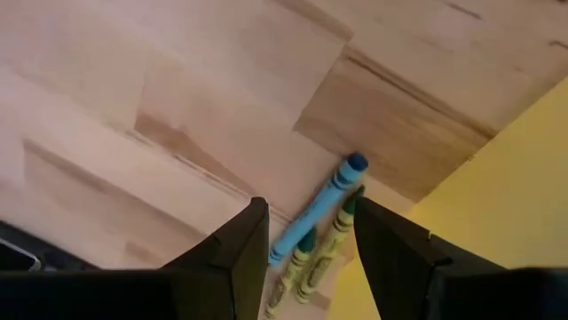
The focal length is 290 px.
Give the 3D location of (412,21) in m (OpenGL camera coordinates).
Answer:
(0.039, 0.044, -0.091)

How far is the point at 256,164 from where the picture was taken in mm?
132

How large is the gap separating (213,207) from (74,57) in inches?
3.57

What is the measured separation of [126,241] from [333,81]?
0.165m

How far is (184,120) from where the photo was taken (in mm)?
126

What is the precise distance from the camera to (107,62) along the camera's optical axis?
0.384 ft

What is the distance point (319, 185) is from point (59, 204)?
0.161 m

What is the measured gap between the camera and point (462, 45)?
0.092m

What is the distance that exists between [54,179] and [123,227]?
0.152ft

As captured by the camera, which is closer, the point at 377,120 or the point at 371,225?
the point at 371,225

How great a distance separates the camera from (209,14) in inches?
3.94

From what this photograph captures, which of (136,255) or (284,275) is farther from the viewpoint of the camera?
(136,255)

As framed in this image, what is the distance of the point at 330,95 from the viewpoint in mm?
109

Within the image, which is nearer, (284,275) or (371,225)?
(371,225)

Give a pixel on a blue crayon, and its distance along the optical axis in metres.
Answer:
(317, 212), 0.135 metres

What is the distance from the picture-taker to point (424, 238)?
0.237 feet

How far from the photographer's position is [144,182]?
0.498ft

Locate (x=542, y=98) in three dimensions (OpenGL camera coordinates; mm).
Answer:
(85, 21, -96)
